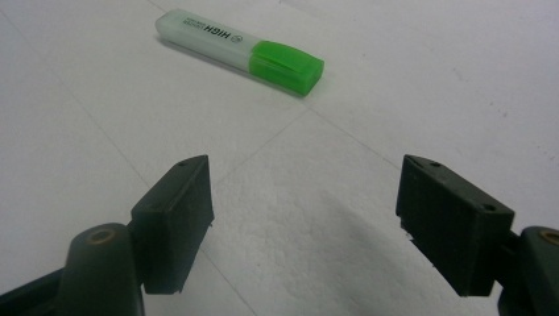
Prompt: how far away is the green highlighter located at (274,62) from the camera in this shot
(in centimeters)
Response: Approximately 16.8 cm.

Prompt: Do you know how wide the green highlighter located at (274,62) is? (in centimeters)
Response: Close to 2.2 cm.

